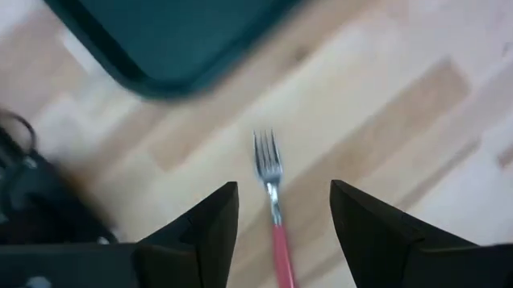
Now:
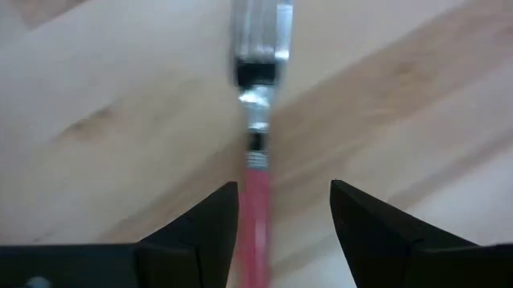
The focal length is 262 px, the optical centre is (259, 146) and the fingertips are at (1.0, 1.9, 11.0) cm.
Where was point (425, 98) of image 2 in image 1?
[365, 168]
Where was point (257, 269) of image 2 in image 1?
[290, 287]
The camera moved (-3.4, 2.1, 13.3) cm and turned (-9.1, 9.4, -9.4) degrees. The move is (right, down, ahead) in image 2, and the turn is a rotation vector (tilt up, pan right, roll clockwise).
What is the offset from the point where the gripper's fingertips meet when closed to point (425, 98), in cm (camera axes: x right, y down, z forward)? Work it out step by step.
In image 1: (365, 168)
Lens distortion: small
With the camera's turn undone = (365, 168) rotated by (9.1, -9.4, 9.4) degrees = (316, 139)
Parallax in x = 316 - 425 = -109 px
Pixels from centre = 316 - 259 = 57 px
Depth = (focal length * move right - pixels from centre * move ahead) / parallax = (262 * (-3.4) - 57 * 13.3) / (-109) = (-890.8 - 758.1) / (-109) = -1648.9 / (-109) = 15.1 cm
Right of the camera = (x - centre x) * depth / focal length = (425 - 259) * 15.1 / 262 = 9.6 cm
Down from the camera = (y - centre y) * depth / focal length = (98 - 146) * 15.1 / 262 = -2.8 cm
Offset = (right, down, depth) - fingertips = (9.6, -2.8, 15.1) - (1.0, 1.9, 11.0) = (8.6, -4.7, 4.1) cm
Between the fingers? no
